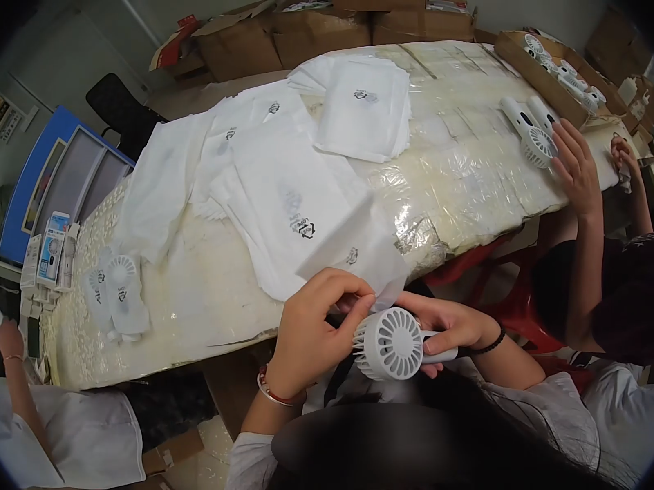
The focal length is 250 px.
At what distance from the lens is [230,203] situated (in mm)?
327

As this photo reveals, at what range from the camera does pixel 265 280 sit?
0.300 meters

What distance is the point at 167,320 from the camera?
31.0 cm

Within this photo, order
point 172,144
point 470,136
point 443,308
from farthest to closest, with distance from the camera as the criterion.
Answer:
point 172,144 > point 470,136 > point 443,308

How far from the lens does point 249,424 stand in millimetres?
259

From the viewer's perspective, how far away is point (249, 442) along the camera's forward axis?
0.808ft

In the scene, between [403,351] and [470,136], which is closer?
[403,351]

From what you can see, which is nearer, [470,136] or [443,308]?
[443,308]

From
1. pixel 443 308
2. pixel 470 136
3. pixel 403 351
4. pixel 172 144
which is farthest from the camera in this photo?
pixel 172 144

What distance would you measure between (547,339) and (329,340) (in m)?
0.723

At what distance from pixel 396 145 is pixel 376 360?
10.20 inches

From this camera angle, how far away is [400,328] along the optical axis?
7.73 inches

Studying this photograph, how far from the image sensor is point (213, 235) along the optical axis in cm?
33.2

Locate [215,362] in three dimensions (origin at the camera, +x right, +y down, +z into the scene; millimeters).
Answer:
(-336, 349, 642)

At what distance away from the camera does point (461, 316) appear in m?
0.232

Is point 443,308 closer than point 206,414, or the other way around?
point 443,308

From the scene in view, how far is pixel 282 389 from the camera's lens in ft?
0.712

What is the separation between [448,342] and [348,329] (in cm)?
9.7

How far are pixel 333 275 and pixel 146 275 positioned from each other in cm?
32.6

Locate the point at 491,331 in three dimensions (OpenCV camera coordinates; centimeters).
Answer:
(19.7, 10.1, 23.9)

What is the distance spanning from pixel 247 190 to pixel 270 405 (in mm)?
275

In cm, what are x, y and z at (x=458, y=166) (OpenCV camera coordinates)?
(17.6, -10.7, 29.3)

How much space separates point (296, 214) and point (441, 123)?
252 mm
